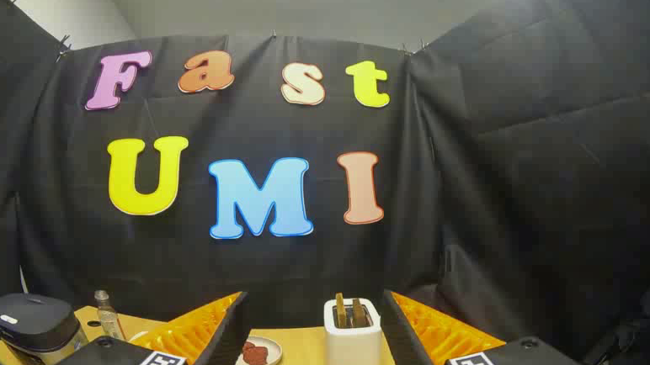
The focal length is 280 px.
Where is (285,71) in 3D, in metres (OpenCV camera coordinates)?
(-0.172, -0.562, 1.116)

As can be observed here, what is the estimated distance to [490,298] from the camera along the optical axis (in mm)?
719

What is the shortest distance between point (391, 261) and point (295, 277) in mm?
401

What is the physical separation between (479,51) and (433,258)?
0.98 m

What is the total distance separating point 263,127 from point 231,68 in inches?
14.35

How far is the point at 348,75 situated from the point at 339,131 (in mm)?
359

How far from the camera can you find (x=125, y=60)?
901 mm

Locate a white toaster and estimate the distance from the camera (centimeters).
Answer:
[353,336], 47.2 centimeters

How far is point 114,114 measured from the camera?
2.775ft

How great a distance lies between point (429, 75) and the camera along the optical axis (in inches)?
45.57

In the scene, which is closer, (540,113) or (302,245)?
(540,113)

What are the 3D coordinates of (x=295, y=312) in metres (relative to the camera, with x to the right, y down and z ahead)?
(-0.109, 0.555, 0.910)

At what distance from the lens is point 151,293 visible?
763 mm

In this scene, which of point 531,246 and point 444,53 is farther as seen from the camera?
point 444,53

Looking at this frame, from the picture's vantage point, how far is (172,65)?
975 mm

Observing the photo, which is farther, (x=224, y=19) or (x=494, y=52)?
(x=224, y=19)

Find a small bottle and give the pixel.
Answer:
(107, 313)

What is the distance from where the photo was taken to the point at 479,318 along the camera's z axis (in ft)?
2.37

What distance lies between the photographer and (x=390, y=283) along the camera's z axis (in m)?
1.04
